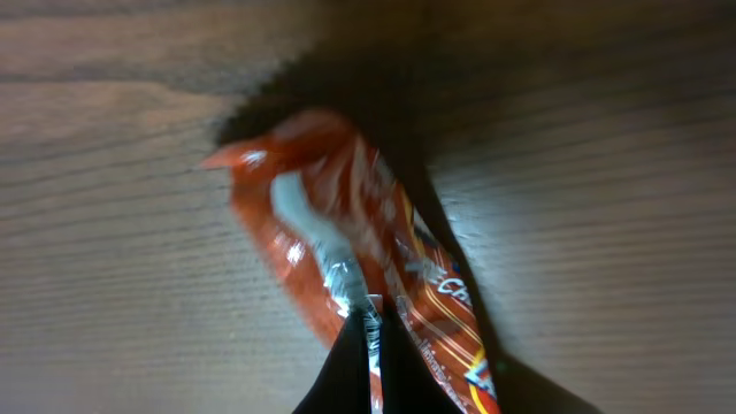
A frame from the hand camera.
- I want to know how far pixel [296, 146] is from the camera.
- 9.2 centimetres
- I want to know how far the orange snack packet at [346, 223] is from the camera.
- 9.1 centimetres
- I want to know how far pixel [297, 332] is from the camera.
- 13.2 centimetres
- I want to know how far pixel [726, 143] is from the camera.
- 8.7 centimetres
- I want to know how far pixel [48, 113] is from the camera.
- 10.2 centimetres
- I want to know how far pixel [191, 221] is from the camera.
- 11.4 centimetres
